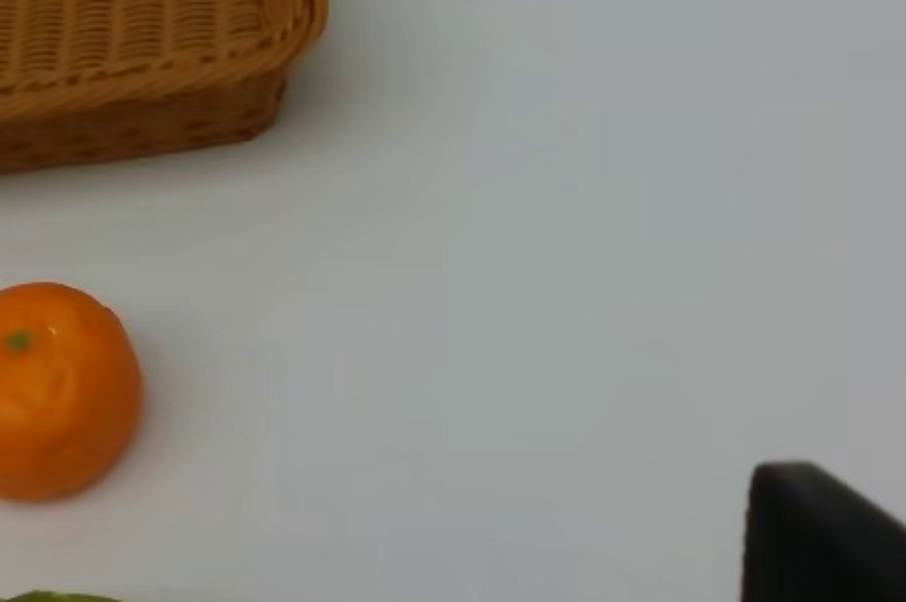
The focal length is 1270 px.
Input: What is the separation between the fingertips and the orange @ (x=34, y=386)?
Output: Straight-line range from the fingertips to the orange @ (x=34, y=386): 30.5 centimetres.
